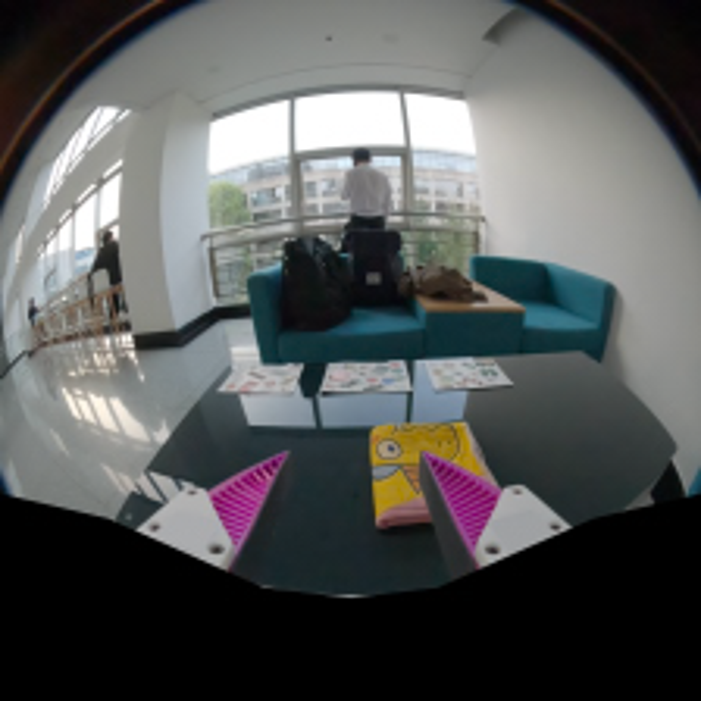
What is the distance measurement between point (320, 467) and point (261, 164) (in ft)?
11.024

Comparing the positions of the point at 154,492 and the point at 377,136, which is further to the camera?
the point at 377,136

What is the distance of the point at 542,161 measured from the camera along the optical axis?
1.201m

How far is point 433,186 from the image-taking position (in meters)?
2.577

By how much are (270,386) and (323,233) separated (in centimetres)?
260.9

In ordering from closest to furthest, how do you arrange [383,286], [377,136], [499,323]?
[499,323] → [383,286] → [377,136]

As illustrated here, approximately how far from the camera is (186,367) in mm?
1977

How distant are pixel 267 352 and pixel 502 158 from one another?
8.568 ft

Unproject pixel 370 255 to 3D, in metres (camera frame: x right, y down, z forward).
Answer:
(0.103, -0.495, 1.375)

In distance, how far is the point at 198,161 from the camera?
2.251m

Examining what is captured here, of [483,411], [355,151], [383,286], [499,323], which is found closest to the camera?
[483,411]

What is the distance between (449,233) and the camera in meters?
2.731

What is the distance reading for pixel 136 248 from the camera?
6.592 feet

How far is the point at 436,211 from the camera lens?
8.809 feet

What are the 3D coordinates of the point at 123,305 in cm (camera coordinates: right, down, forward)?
(-330.0, -64.6, 287.0)

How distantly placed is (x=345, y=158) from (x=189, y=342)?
2.646 m

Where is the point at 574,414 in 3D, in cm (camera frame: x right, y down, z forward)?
(50.0, 14.6, 44.2)

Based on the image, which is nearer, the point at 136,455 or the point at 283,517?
the point at 283,517

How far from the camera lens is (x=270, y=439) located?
47.8 cm

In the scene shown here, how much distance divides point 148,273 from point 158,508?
272.6 cm

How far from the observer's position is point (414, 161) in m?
2.481

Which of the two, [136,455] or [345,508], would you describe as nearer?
[345,508]

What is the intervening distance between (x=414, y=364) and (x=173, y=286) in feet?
8.578
